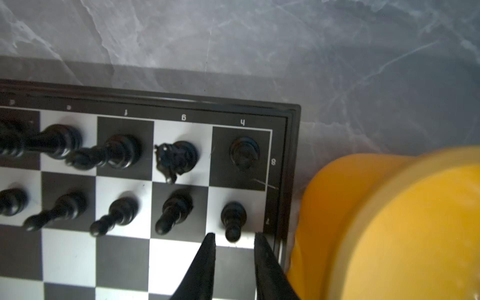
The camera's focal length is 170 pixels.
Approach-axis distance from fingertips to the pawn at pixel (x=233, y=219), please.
0.5 centimeters
